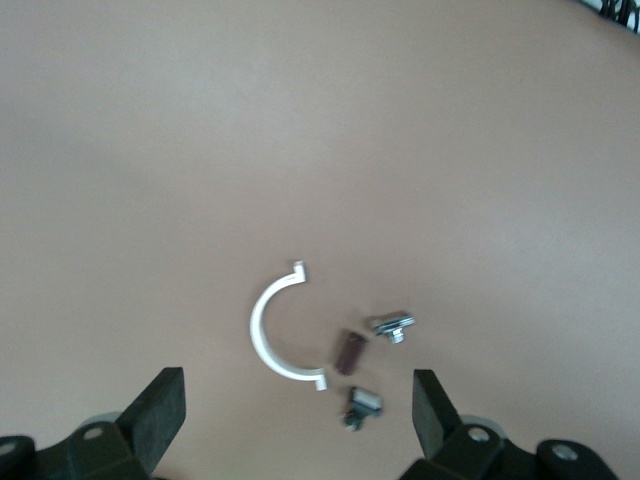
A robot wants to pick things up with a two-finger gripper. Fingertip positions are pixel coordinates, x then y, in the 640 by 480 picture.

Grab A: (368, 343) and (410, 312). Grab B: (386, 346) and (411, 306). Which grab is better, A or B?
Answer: B

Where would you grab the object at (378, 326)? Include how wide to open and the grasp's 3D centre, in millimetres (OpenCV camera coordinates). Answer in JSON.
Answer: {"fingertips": [[390, 309], [396, 345]], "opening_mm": 58, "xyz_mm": [107, 127, 591]}

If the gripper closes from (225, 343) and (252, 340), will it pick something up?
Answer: No

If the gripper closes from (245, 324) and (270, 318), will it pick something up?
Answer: Yes

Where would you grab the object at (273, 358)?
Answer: [[248, 333], [269, 330]]

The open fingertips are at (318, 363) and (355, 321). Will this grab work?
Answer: No

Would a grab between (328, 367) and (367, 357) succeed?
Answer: Yes

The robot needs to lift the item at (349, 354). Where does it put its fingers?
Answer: [[336, 344], [363, 357]]

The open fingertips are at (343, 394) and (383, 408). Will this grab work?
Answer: Yes

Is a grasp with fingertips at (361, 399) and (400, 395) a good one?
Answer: No

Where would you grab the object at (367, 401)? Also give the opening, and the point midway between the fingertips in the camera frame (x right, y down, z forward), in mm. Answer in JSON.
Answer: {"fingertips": [[336, 394], [389, 410]], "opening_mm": 87, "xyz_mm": [63, 249, 608]}

